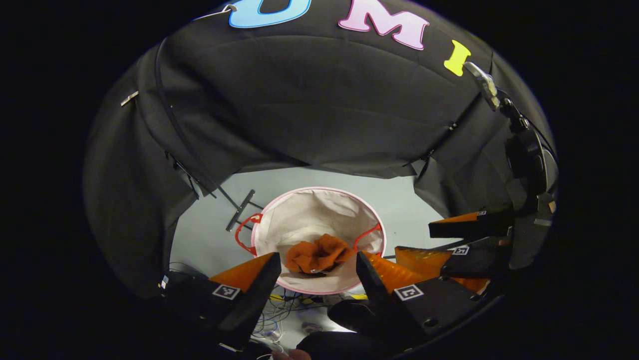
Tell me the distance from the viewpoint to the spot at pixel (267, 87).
474 millimeters

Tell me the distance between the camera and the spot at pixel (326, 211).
547 millimeters

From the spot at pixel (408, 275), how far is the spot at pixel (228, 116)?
794 millimeters

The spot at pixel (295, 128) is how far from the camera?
681 millimeters

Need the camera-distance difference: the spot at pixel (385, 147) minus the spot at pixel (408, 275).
770 millimeters

